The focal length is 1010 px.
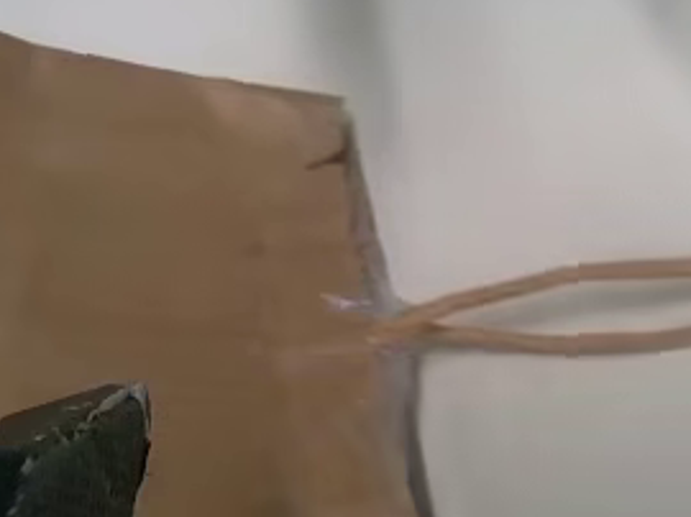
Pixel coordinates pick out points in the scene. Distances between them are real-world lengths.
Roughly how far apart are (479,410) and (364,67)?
0.341 ft

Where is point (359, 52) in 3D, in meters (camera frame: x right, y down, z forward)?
(0.004, -0.049, 0.245)

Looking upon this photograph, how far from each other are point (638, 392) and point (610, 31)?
8.4 centimetres

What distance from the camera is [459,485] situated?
6.25 inches

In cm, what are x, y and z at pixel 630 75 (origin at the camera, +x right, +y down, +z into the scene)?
(5.5, -3.5, 19.5)

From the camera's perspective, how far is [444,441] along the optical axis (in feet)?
0.54

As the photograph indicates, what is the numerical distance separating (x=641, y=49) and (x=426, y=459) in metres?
0.09

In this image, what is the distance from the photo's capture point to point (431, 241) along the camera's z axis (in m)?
0.20

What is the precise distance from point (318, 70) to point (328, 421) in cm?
11.8

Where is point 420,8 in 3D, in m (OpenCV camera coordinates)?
(0.018, -0.058, 0.241)

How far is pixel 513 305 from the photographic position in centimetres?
17.5

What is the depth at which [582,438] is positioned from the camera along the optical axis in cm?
15.4

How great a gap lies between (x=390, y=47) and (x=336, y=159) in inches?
1.72

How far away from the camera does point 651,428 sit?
0.15m

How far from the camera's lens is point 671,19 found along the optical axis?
7.80 inches

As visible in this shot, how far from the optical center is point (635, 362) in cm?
15.7

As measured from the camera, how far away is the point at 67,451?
0.08 metres
